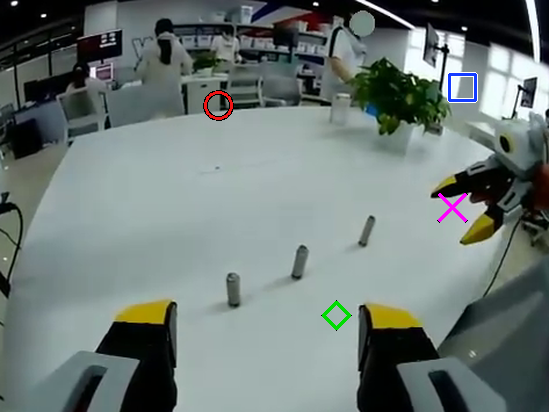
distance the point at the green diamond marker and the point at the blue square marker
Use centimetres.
584
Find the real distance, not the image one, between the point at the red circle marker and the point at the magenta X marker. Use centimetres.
286
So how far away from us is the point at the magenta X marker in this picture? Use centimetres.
53
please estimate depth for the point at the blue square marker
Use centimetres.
365
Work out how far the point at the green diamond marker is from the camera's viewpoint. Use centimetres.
29
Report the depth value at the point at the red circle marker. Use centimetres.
282
